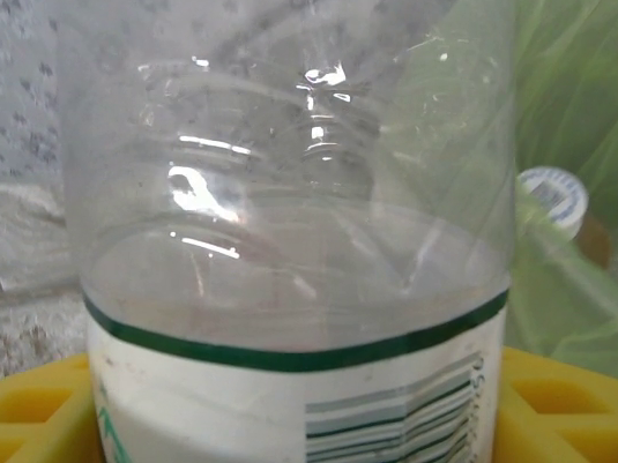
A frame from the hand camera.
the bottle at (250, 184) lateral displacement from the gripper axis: 2 cm left
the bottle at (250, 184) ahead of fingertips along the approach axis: 20 cm
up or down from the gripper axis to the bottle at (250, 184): down
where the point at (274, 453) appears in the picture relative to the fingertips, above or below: below
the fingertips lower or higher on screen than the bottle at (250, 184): lower
